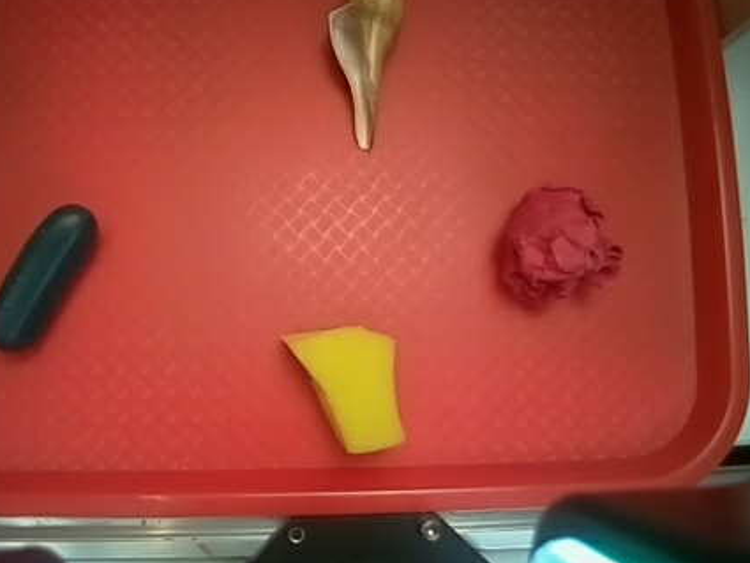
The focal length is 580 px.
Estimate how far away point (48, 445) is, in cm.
27.5
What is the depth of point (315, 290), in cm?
28.2
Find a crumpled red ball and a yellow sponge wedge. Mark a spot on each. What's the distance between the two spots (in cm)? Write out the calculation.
Crumpled red ball: at (556, 244), depth ≈ 25.0 cm
Yellow sponge wedge: at (348, 385), depth ≈ 25.0 cm
Difference in the image plane ≈ 10.9 cm
Depth difference = 25.0 - 25.0 = 0.0 cm
Total distance = √(difference in the image plane² + depth difference²) = √(10.9² + 0.0²) = 10.9 cm
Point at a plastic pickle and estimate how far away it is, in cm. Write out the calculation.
Location: (41, 277)
Opposite edges: (14, 261), (68, 294)
Apparent span = √((68 - 14)² + (294 - 261)²) = 63 px
Physical span ≈ 2.8 cm
Distance from the camera = focal length × physical span / apparent span = 580 × 2.8 / 63 = 25.8 cm
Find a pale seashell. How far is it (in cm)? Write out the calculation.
Location: (366, 43)
Opposite edges: (332, 42), (387, 55)
Apparent span = √((387 - 332)² + (55 - 42)²) = 57 px
Physical span ≈ 2.7 cm
Distance from the camera = focal length × physical span / apparent span = 580 × 2.7 / 57 = 27.5 cm
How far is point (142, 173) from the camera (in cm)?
28.4
